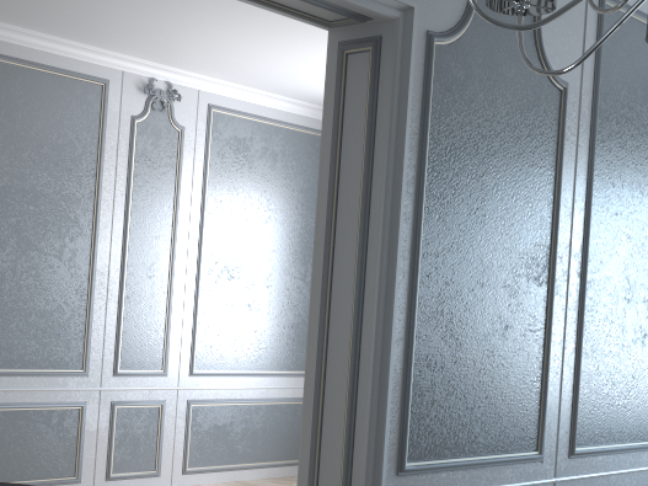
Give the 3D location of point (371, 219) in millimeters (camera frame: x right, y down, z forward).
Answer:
(154, -74, 3478)

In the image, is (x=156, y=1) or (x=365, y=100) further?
(x=156, y=1)

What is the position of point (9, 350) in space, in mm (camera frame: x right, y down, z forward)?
(-1824, 629, 6541)

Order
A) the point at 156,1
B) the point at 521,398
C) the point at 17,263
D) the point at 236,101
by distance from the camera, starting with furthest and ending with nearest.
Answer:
the point at 236,101 > the point at 17,263 > the point at 156,1 > the point at 521,398

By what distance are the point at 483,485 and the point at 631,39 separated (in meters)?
1.95

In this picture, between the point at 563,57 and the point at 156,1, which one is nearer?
the point at 563,57

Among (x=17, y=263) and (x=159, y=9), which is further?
(x=17, y=263)

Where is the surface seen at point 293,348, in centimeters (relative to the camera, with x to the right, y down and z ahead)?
(-22, 78, 808)

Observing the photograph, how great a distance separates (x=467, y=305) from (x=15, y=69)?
12.6 feet

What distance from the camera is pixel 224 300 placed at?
7631mm

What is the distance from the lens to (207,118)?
753 centimetres

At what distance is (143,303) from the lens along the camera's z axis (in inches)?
283

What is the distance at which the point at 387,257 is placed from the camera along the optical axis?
3.46 m

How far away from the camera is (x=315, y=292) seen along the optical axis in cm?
364

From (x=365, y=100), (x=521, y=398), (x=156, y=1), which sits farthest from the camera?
(x=156, y=1)

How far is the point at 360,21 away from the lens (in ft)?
11.4

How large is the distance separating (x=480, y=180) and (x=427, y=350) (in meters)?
0.63

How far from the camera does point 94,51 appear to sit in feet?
22.6

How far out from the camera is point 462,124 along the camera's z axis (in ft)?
12.1

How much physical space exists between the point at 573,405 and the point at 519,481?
0.43 metres

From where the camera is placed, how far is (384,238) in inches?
136

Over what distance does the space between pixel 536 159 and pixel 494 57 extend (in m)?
0.43

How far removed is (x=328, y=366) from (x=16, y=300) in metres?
3.52
